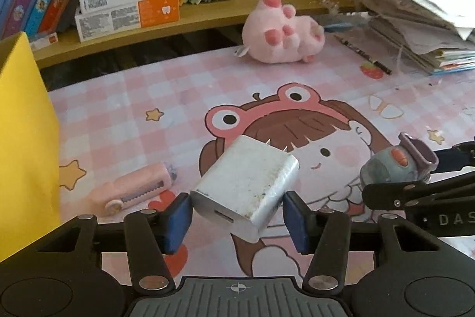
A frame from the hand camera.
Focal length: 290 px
A gripper closing on the white block at x=239, y=193 needs an opening of about 4.1 cm.
From the lens, the white block at x=239, y=193 is about 13.9 cm away.
A straight line from the white block at x=239, y=193 to the pink plush toy at x=276, y=36 would be 23.6 cm long.
